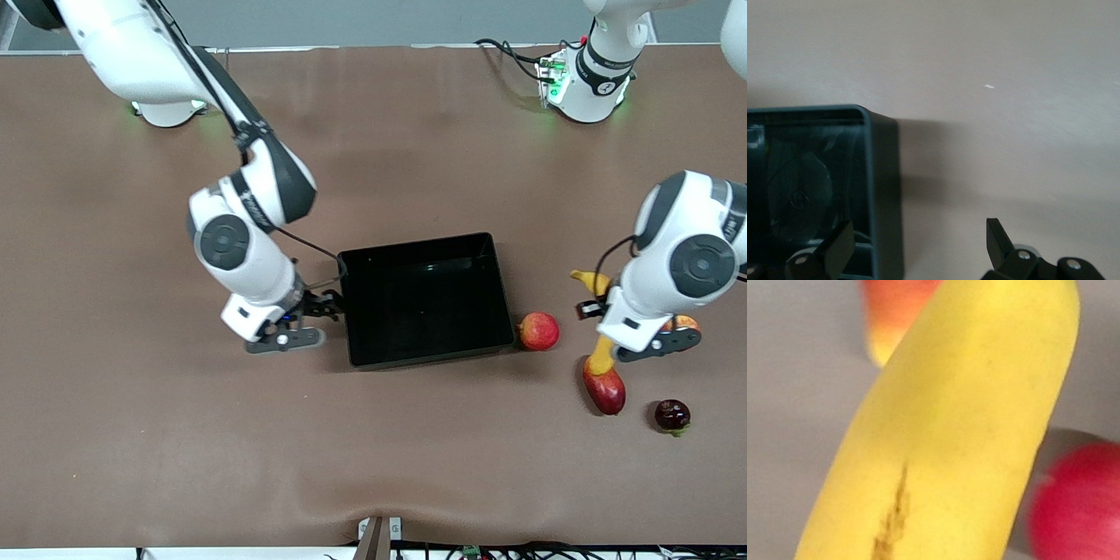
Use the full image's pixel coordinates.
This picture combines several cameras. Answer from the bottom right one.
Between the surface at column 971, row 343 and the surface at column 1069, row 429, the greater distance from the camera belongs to the surface at column 1069, row 429.
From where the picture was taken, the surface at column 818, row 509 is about 0.12 meters away.
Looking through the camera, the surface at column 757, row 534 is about 0.34 meters away.
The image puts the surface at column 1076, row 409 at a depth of 0.30 meters.
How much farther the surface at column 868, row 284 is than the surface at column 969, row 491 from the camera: 0.14 meters.
